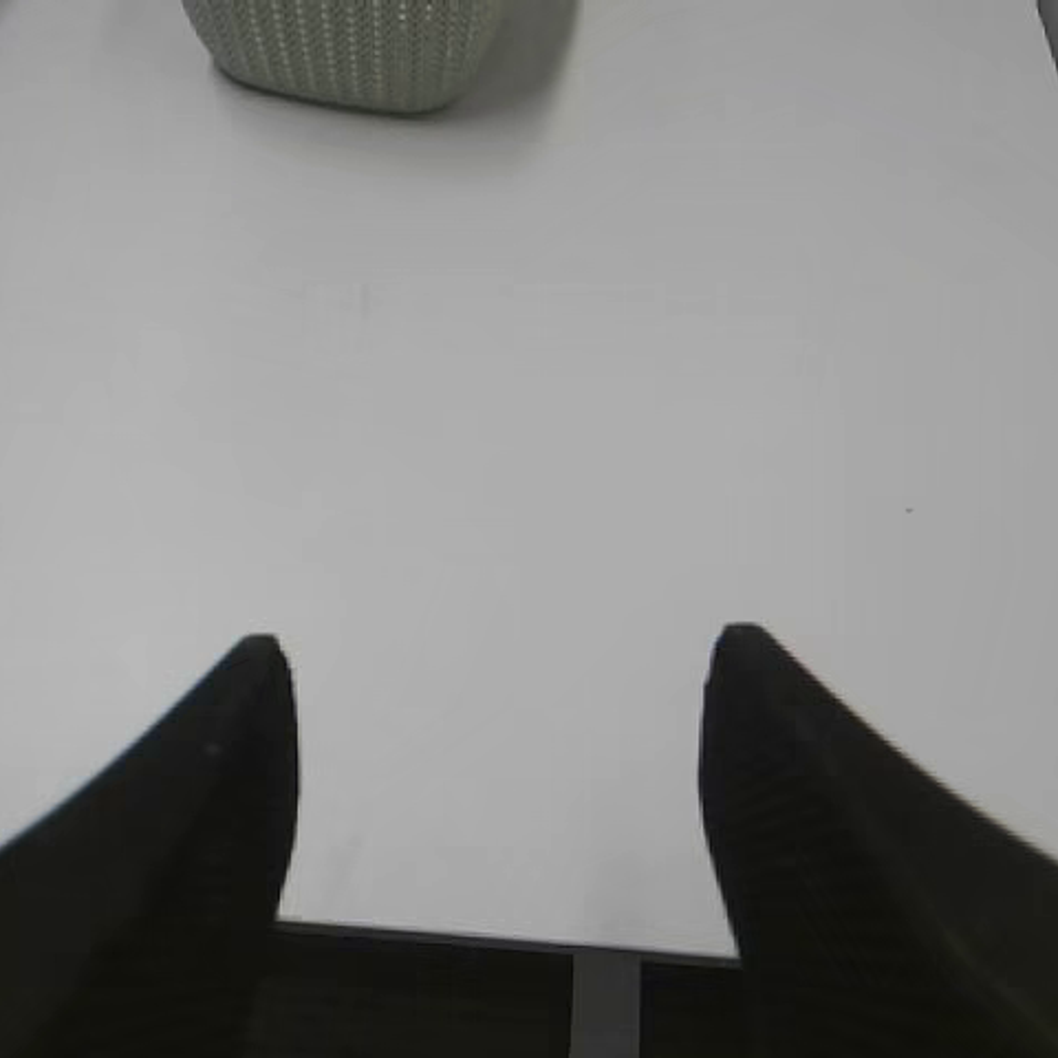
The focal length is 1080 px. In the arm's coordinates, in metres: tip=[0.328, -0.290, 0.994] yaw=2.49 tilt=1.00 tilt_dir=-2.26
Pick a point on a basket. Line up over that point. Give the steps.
Basket: pixel (362, 49)
Where the gripper would land: (454, 1002)
Offset right in the image: about -0.042 m
Offset up in the image: about 0.347 m
Image right, in the arm's axes = (cos(yaw), sin(yaw)) = (cos(2.49), sin(2.49)) = (-0.795, 0.606)
Image up, in the arm's axes = (-sin(yaw), cos(yaw)) = (-0.606, -0.795)
Move = offset right * image right + offset up * image up = -0.042 * (-0.795, 0.606) + 0.347 * (-0.606, -0.795) = (-0.177, -0.301) m
New position = tip + move = (0.328, -0.290) + (-0.177, -0.301) = (0.151, -0.591) m
Distance to move = sqrt((-0.177)^2 + (-0.301)^2) = 0.349 m
Already lined up (within 0.02 m)? 0.349 >= 0.02, so no
